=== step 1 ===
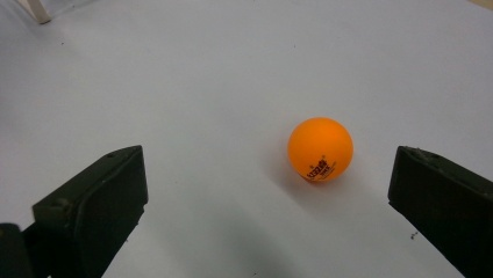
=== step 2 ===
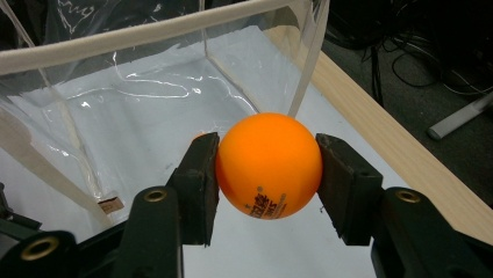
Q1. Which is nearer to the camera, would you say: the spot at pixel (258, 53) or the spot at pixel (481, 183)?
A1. Should be the spot at pixel (258, 53).

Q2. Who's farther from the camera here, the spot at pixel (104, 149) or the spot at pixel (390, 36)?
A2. That would be the spot at pixel (390, 36).

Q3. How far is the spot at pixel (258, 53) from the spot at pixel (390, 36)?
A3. Around 1517 millimeters.

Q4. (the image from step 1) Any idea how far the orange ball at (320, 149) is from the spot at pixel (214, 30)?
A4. I'd say 166 millimeters.

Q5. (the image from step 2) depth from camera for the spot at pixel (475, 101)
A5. That's 1307 millimeters.

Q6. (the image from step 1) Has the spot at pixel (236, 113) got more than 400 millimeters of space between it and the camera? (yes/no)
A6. No

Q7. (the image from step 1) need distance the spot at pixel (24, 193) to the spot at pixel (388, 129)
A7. About 259 millimeters, straight-line.

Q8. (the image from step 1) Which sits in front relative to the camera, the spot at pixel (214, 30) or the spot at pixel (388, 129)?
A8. Closer: the spot at pixel (388, 129)

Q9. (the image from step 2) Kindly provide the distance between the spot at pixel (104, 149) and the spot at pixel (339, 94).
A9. Best guess: 383 millimeters.

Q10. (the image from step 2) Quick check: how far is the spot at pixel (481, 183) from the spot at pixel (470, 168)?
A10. 73 millimeters or so.

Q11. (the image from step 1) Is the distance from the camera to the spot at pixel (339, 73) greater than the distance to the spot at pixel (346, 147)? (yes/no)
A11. Yes

